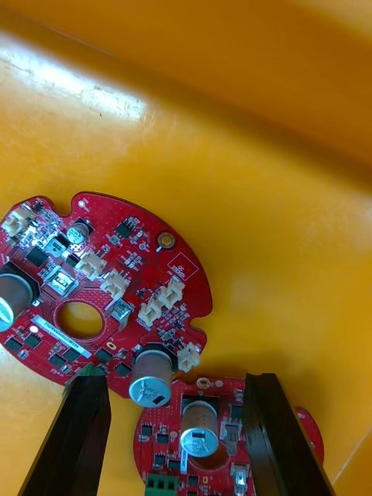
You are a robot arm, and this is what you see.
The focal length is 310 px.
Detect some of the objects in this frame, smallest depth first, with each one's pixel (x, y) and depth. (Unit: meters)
1. red circuit board: [125, 238]; 0.112 m
2. red circuit board: [156, 449]; 0.147 m

